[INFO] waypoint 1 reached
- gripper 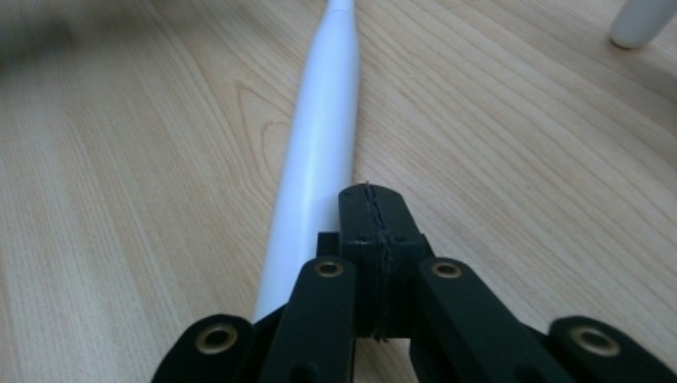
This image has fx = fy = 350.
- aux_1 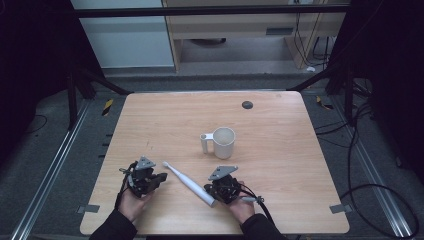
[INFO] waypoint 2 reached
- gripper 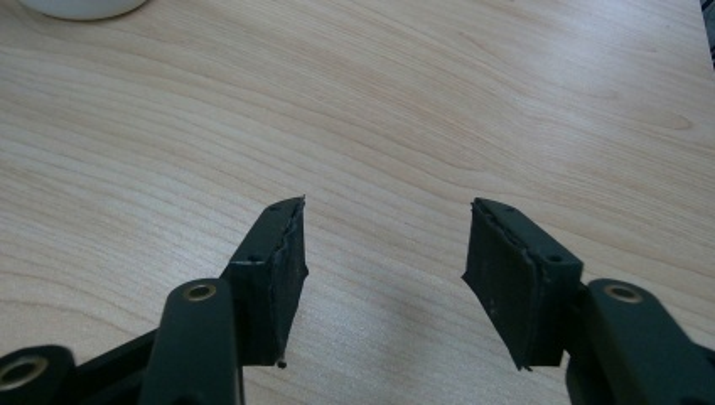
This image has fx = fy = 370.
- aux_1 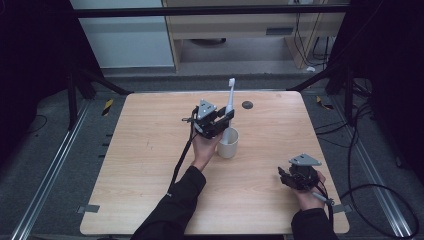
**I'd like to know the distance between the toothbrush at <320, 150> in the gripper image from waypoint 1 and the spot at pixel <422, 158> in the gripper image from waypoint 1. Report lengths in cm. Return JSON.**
{"estimate_cm": 4.2}

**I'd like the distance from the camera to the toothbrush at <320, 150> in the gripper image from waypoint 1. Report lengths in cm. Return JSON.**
{"estimate_cm": 12.3}

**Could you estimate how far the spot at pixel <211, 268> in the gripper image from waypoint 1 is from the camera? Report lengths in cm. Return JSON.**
{"estimate_cm": 12.4}

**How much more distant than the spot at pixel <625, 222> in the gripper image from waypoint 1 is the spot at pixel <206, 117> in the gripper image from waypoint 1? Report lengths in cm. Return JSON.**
{"estimate_cm": 4.2}

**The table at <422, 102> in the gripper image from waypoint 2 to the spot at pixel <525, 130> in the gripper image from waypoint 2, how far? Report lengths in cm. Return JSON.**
{"estimate_cm": 5.3}

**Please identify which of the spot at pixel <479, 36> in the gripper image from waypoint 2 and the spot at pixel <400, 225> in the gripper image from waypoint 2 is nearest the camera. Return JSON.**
{"estimate": "spot at pixel <400, 225> in the gripper image from waypoint 2"}

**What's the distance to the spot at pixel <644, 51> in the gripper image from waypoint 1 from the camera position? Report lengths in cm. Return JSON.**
{"estimate_cm": 15.1}

